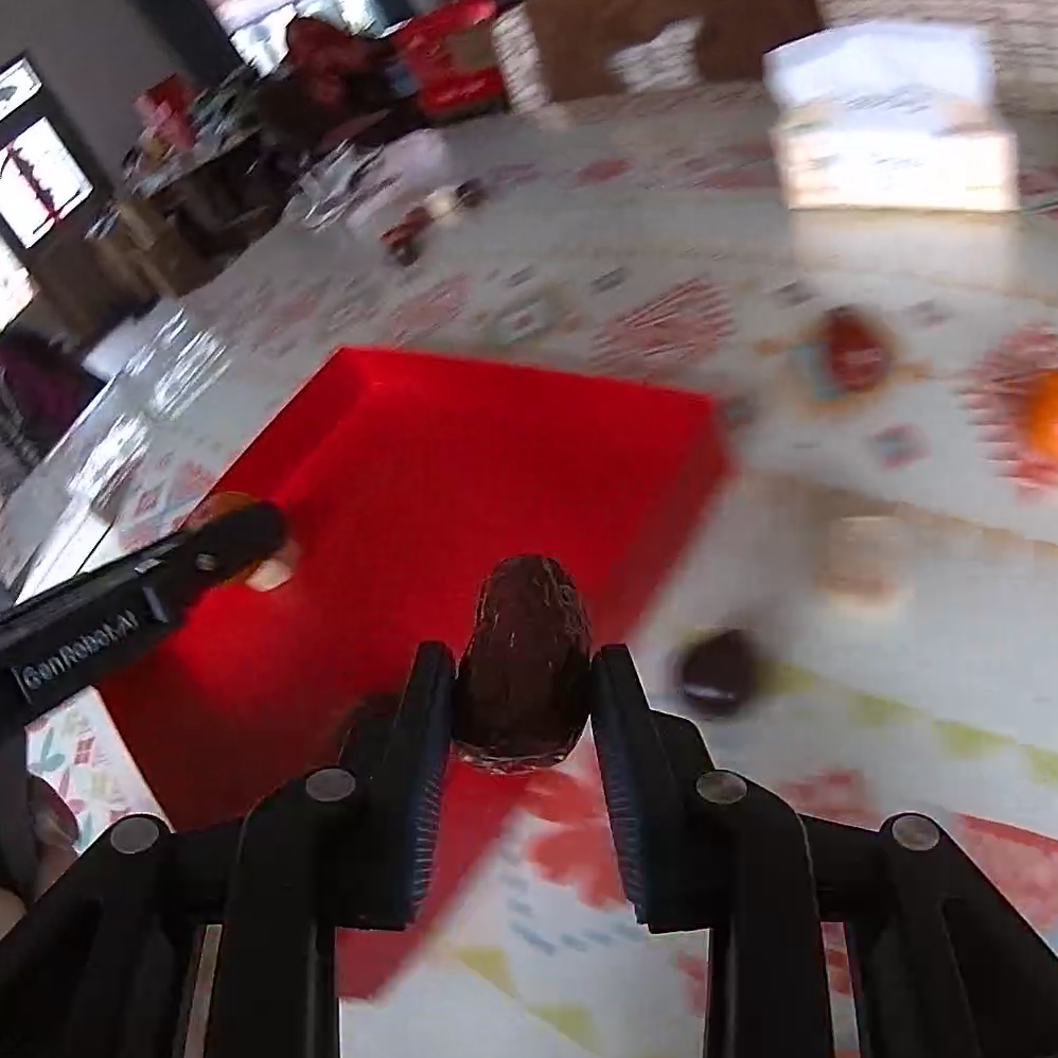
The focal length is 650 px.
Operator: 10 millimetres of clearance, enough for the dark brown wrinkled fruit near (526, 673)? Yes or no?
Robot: No
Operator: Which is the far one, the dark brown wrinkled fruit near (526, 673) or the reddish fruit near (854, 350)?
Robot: The reddish fruit
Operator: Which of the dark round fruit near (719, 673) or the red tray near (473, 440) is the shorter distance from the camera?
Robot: The dark round fruit
